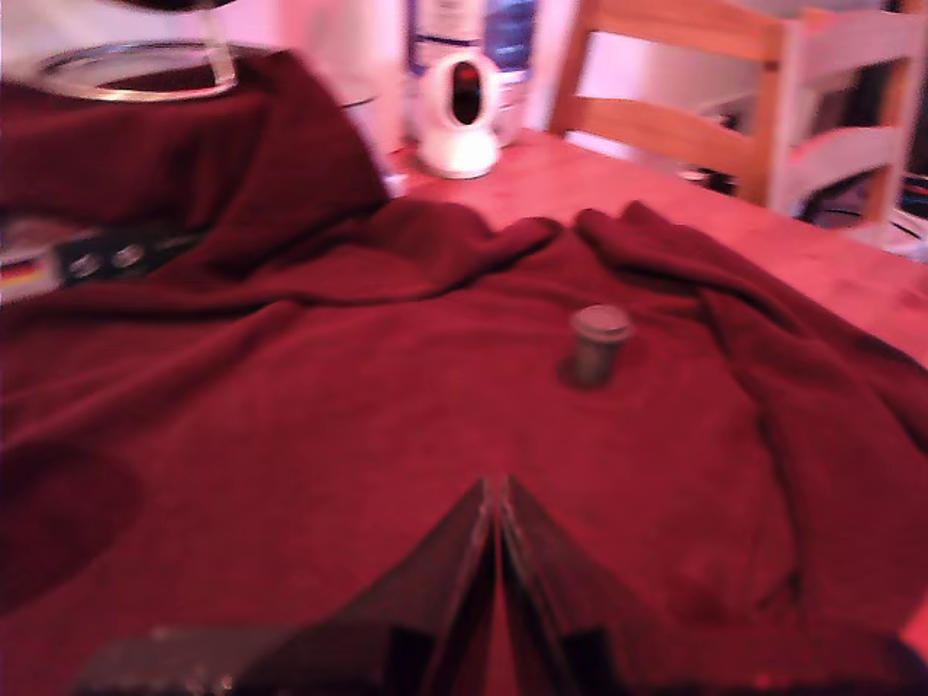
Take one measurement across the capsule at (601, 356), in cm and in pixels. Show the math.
Physical size ≈ 5.0 cm
Edge pixels: (601, 305), (601, 384)
Size in the image = 384 - 305 = 79 px
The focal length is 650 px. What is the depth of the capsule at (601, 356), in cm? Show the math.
Depth = focal length * physical size / size in the image = 650 * 5.0 / 79 = 41.1 cm
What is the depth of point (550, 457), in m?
0.357
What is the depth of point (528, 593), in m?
0.087
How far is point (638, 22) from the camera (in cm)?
80.6
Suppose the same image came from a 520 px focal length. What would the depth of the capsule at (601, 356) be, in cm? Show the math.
Depth = focal length * physical size / size in the image = 520 * 5.0 / 79 = 32.9 cm
